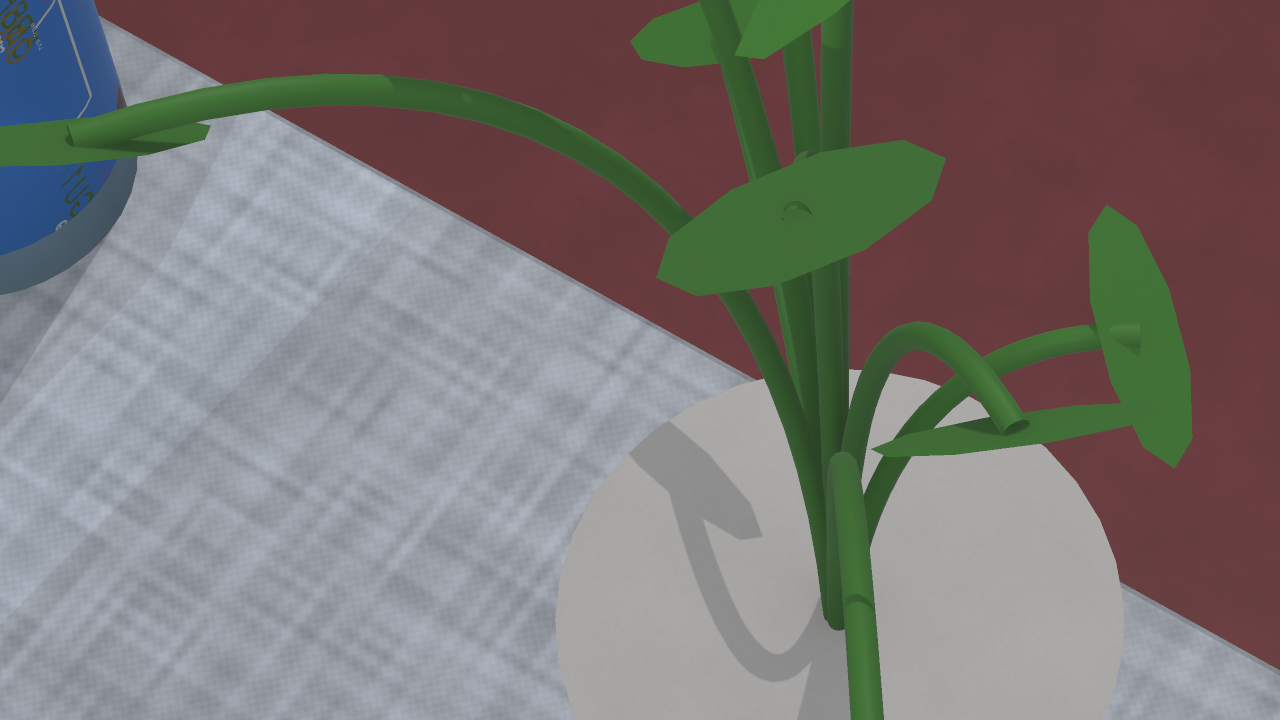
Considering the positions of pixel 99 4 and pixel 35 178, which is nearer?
pixel 35 178

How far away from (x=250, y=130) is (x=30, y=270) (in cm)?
6.0

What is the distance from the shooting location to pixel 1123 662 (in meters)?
0.696

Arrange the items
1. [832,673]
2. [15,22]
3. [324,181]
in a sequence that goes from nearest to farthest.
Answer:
[832,673] → [15,22] → [324,181]

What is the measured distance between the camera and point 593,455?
0.727 metres

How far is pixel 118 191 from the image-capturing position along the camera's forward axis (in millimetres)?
761

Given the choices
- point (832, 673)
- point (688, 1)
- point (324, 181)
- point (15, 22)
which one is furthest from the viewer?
point (688, 1)

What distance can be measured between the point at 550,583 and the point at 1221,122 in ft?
3.964

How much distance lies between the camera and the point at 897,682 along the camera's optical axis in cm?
59.8

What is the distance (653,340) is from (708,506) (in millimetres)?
127

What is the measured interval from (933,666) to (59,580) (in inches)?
8.24

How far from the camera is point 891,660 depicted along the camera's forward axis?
600 mm

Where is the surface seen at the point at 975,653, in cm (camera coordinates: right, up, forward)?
(5.8, -5.1, 60.0)

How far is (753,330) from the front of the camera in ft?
1.678

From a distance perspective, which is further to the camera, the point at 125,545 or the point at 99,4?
the point at 99,4

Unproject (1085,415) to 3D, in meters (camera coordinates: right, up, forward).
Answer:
(0.058, -0.007, 0.449)

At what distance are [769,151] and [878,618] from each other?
0.138 m

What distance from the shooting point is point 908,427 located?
54.7 centimetres

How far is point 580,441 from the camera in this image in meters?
0.729

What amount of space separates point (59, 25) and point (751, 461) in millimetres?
183

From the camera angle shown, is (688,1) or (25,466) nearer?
(25,466)

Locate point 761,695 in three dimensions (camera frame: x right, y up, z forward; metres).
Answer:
(0.021, -0.058, 0.598)

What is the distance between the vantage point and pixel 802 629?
60.4cm
